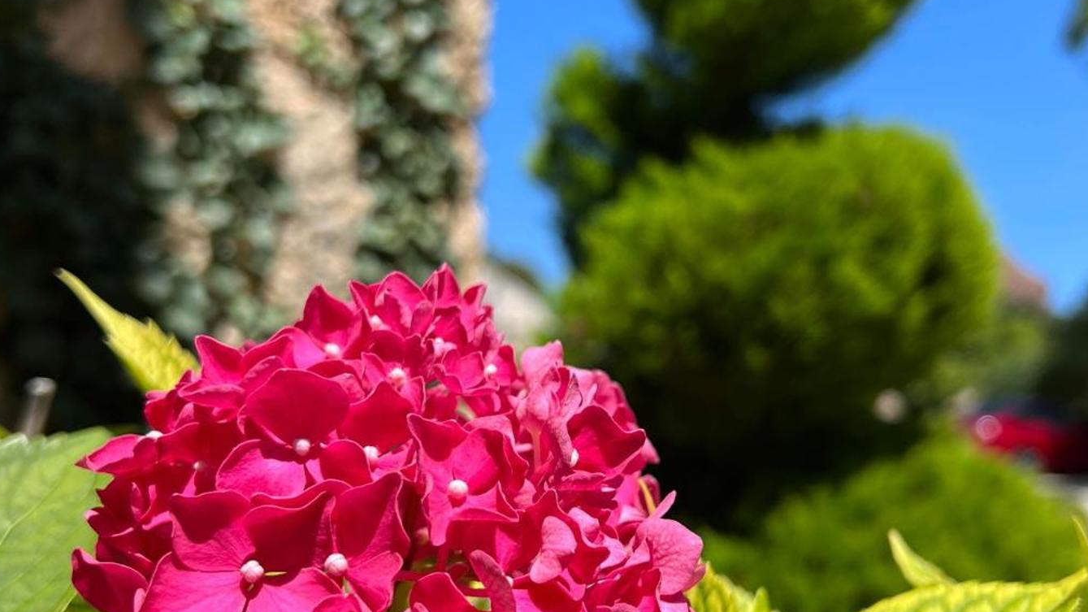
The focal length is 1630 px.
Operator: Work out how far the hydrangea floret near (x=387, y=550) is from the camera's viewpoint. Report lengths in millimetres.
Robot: The depth is 381 millimetres.
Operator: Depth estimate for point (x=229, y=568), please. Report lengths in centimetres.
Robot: Close to 37.8 centimetres.
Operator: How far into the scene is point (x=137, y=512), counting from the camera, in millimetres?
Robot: Its depth is about 392 millimetres.
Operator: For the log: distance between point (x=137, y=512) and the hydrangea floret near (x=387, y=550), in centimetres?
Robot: I get 6.3 centimetres.
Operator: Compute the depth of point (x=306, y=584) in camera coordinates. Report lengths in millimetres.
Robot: 374 millimetres or so.
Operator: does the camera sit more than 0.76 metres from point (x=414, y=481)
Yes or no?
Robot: No.
